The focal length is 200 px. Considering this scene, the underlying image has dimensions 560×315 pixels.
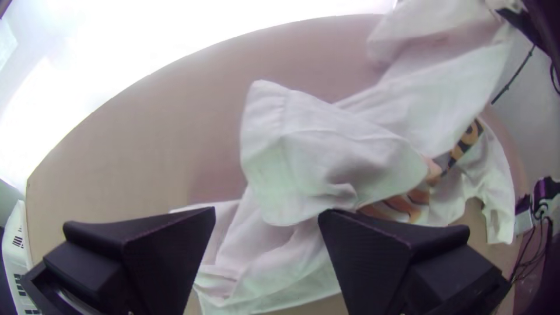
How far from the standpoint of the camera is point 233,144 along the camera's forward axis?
0.220m

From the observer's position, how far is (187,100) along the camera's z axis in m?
0.249

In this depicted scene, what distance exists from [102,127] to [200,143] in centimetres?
18.6

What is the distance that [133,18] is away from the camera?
1.013 feet

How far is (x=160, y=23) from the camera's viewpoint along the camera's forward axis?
36.5 centimetres

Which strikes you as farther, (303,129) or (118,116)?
(118,116)

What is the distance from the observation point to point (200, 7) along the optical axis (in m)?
0.386

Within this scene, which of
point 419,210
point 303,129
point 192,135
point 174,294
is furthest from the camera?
point 192,135

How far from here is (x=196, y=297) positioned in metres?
0.153

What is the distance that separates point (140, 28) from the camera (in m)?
0.343

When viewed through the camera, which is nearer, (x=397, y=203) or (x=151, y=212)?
(x=397, y=203)

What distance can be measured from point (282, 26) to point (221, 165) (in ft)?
0.982

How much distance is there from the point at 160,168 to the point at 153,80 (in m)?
0.163

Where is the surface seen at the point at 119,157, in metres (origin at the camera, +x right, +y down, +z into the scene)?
(-0.194, -0.006, 0.216)

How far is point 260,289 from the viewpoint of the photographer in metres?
0.121

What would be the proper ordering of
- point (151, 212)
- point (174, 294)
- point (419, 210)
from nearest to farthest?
point (174, 294)
point (419, 210)
point (151, 212)

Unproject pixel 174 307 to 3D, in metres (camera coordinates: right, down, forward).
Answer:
(-0.038, 0.061, 0.061)

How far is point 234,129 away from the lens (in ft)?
0.746

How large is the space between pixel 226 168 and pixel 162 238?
0.150 metres

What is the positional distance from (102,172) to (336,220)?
0.927 ft

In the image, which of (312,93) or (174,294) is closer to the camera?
(174,294)

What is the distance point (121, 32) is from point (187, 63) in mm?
277

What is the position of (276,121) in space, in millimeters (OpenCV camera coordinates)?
(6, -24, 119)
